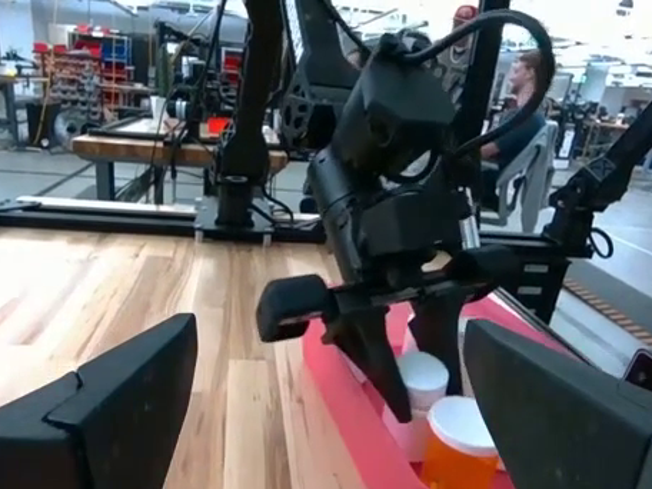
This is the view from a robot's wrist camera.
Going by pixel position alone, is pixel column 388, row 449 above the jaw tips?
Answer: no
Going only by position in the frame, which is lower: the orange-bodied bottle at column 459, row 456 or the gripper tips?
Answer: the orange-bodied bottle at column 459, row 456
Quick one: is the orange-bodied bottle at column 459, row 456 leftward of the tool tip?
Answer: no
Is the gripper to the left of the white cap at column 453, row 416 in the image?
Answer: yes
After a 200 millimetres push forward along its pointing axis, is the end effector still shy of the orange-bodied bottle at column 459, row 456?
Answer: no
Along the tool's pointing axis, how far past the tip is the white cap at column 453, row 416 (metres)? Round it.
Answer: 0.14
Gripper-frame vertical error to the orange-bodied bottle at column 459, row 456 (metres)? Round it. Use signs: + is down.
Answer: 0.14
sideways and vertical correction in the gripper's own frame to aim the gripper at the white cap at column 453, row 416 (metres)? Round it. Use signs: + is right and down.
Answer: 0.09, 0.13
